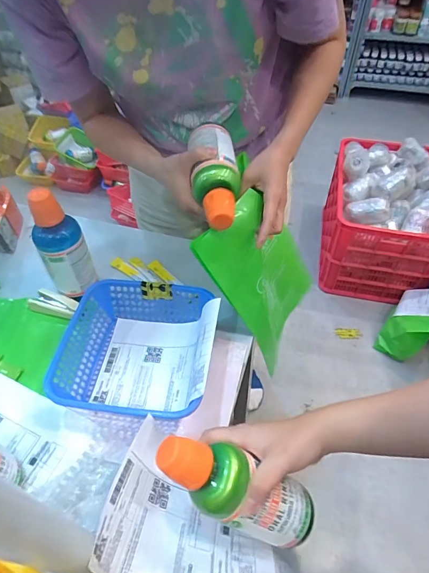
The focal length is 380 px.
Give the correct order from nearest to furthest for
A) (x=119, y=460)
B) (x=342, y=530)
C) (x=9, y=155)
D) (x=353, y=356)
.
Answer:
1. (x=119, y=460)
2. (x=342, y=530)
3. (x=353, y=356)
4. (x=9, y=155)

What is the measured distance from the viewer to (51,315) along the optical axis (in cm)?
61.3

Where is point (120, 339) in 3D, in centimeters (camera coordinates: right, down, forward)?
(-14.4, 8.0, 58.5)

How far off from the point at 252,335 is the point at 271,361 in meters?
0.084

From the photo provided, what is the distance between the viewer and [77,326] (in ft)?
1.774

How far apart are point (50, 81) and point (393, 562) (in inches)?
53.47

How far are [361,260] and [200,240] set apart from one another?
1.104m

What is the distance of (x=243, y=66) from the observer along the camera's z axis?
1.670 ft

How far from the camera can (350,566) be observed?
1019mm

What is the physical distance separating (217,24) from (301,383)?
1159 mm

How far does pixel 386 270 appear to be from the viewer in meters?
1.442

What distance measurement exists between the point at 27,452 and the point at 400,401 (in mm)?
445

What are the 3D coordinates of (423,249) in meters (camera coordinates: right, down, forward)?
(0.741, -0.132, 1.327)

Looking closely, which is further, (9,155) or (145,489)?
(9,155)

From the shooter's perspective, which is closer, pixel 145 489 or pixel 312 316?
pixel 145 489

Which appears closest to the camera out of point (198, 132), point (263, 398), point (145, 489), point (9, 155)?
point (145, 489)

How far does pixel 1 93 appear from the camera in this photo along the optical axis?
2.389m

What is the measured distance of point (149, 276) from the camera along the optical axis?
0.661 meters

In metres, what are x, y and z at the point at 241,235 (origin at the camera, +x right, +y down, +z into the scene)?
(0.039, -0.071, 0.534)

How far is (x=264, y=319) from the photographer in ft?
2.056

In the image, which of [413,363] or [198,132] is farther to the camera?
[413,363]

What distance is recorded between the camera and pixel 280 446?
0.382 metres

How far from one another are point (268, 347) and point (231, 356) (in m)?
0.093
